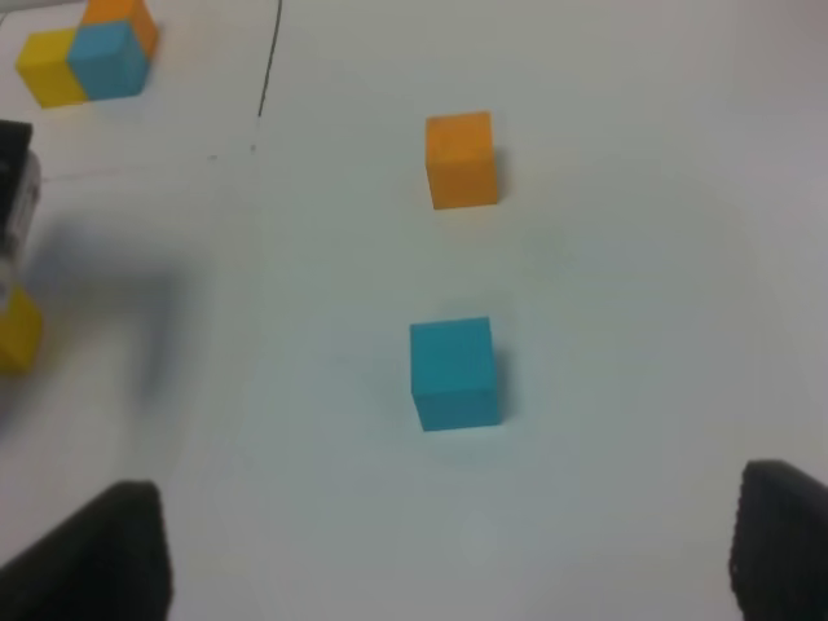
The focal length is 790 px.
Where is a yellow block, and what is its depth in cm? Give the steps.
Pixel: (44, 70)
Endpoints: (42, 33), (56, 105)
Size in the image = sqrt((56 - 42)**2 + (105 - 33)**2) = 73 px
Real size ~ 5.4 cm
Depth = focal length * real size / size in the image = 790 * 5.4 / 73 = 58.4 cm
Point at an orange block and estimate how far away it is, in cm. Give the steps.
Pixel: (461, 167)
Endpoints: (455, 116), (465, 206)
Size in the image = sqrt((465 - 455)**2 + (206 - 116)**2) = 91 px
Real size ~ 5.4 cm
Depth = focal length * real size / size in the image = 790 * 5.4 / 91 = 46.9 cm
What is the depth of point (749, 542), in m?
0.12
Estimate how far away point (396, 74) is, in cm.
58.7
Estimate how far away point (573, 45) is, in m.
0.58
